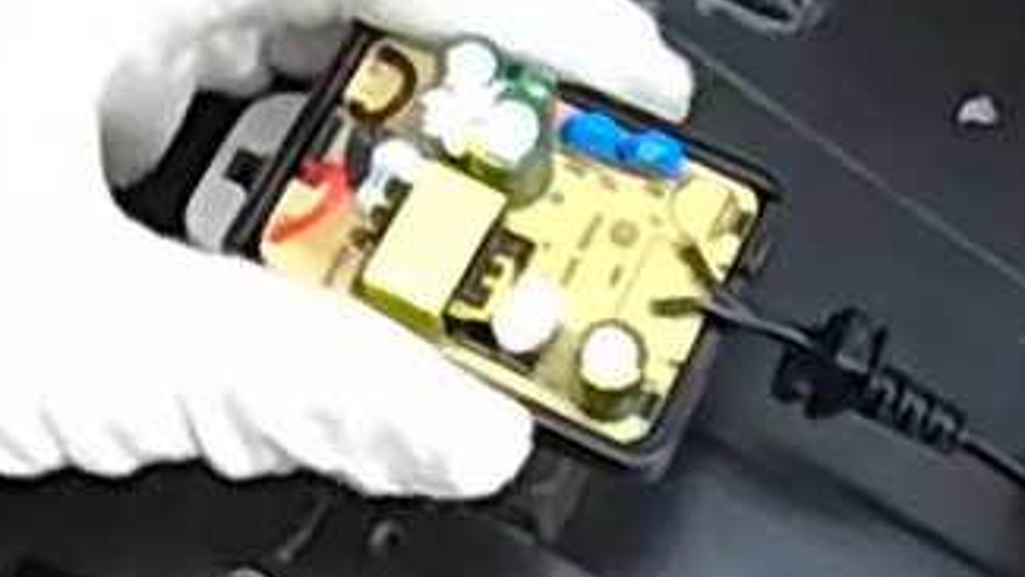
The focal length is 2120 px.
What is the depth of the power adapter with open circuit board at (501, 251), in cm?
24.7
